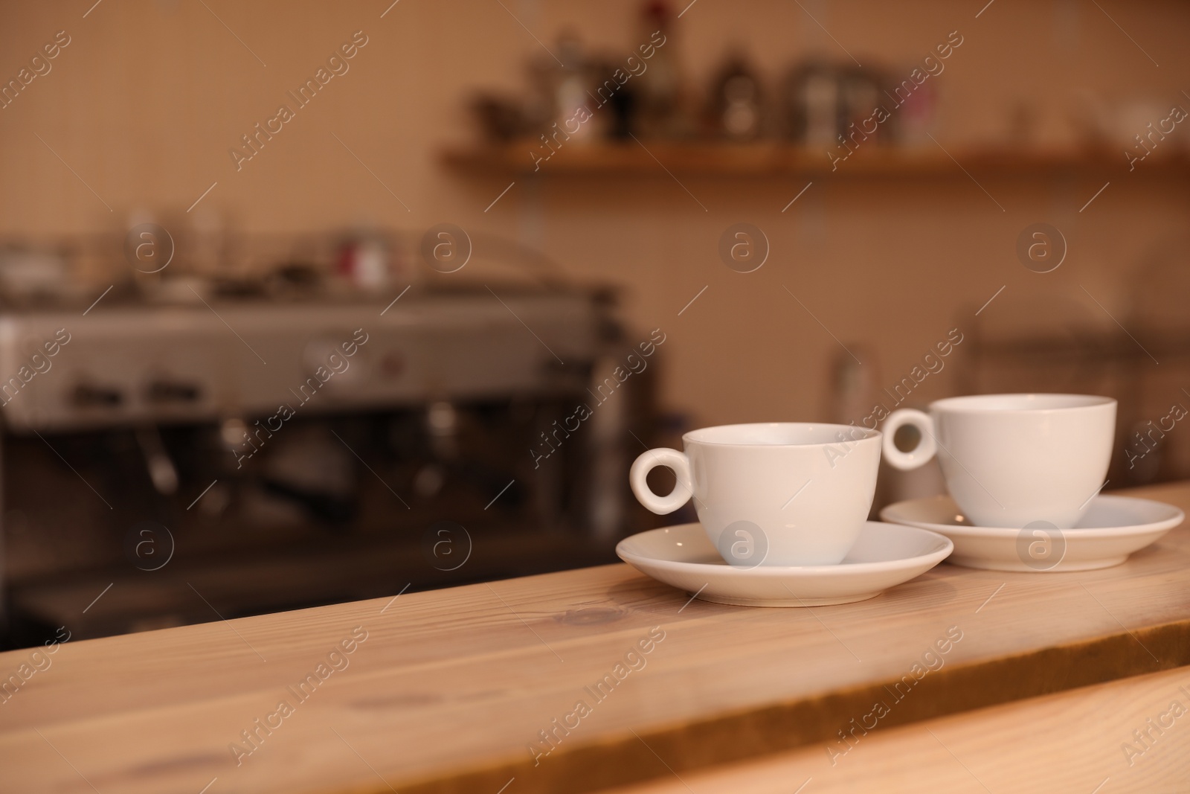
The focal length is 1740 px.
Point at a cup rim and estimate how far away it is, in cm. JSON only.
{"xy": [779, 424], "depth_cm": 84.4}
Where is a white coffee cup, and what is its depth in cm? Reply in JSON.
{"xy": [773, 490], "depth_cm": 77.3}
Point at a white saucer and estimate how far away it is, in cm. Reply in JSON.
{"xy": [791, 581], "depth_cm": 76.7}
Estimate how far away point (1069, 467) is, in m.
0.846
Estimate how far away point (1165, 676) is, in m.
0.765
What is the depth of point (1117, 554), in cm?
85.0
